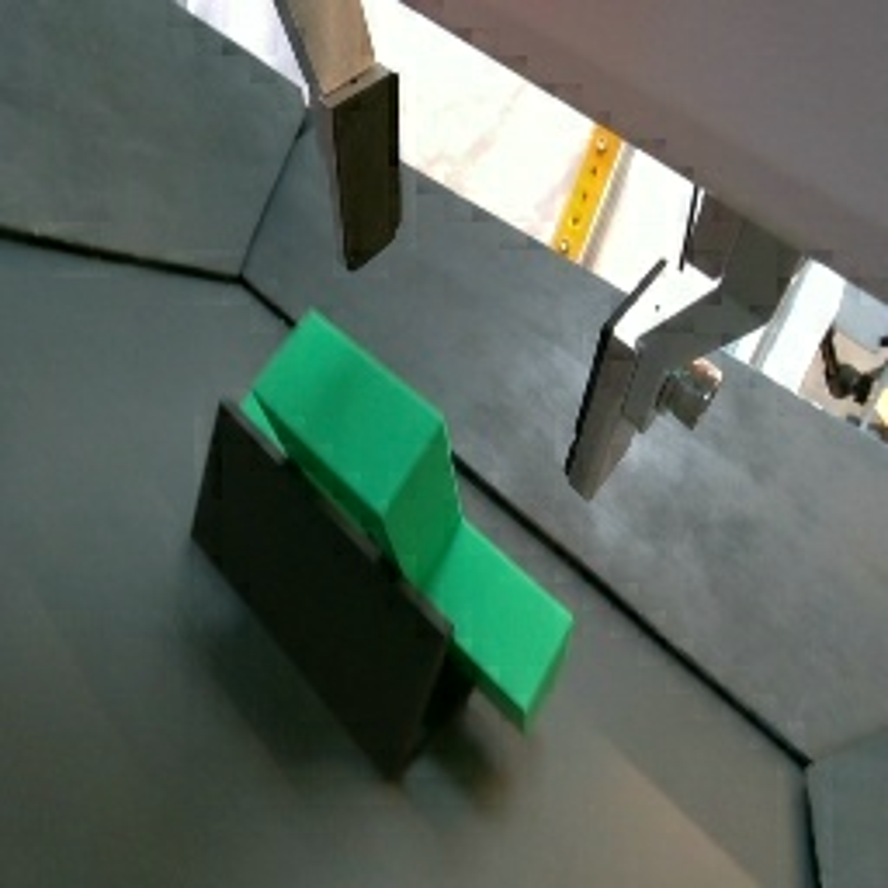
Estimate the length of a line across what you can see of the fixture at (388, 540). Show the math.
Physical span ≈ 8.6 cm
Edge pixels: (272, 632), (457, 486)
Span in the image = √((457 − 272)² + (632 − 486)²) = 236 px
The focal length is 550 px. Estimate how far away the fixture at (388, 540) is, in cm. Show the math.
Distance = focal length × physical span ÷ span in the image = 550 × 8.6 ÷ 236 = 20.0 cm
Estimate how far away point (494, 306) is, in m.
0.49
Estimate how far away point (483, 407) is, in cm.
45.0
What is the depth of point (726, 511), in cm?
39.0
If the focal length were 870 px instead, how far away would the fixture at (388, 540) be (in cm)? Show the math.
Distance = focal length × physical span ÷ span in the image = 870 × 8.6 ÷ 236 = 31.7 cm
